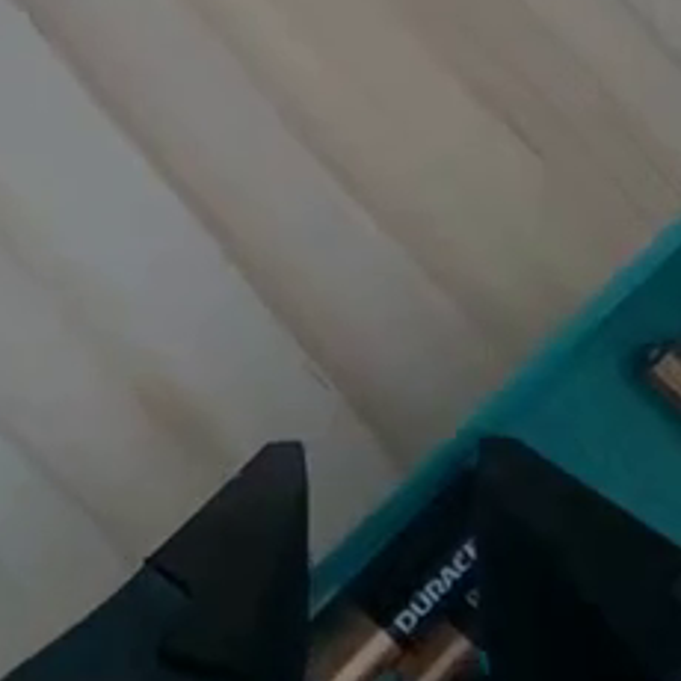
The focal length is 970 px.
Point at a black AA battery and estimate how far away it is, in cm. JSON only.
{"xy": [416, 578], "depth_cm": 16.4}
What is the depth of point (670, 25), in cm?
19.7
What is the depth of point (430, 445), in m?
0.18
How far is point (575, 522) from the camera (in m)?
0.08
